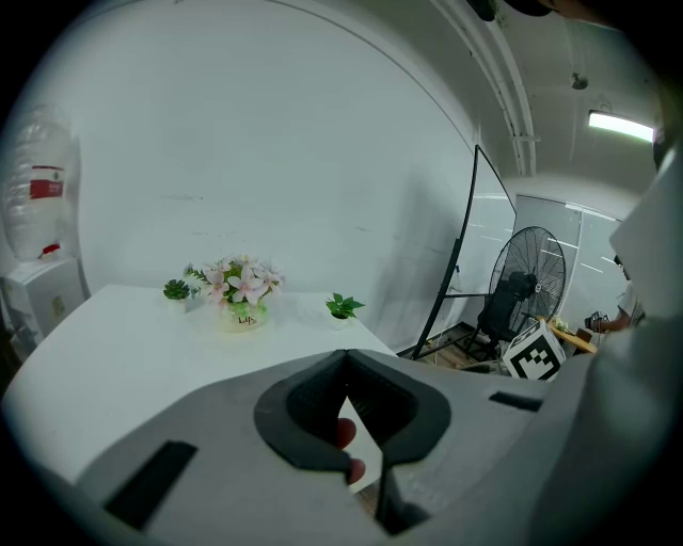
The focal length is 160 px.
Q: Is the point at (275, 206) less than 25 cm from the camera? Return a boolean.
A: false
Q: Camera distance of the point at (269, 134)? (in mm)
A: approx. 449 mm
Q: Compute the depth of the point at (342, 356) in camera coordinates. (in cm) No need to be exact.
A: approx. 10 cm
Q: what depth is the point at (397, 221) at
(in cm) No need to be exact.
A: approx. 88 cm
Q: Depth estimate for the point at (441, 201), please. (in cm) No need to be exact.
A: approx. 106 cm
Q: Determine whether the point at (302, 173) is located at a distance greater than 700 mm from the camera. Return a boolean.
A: false
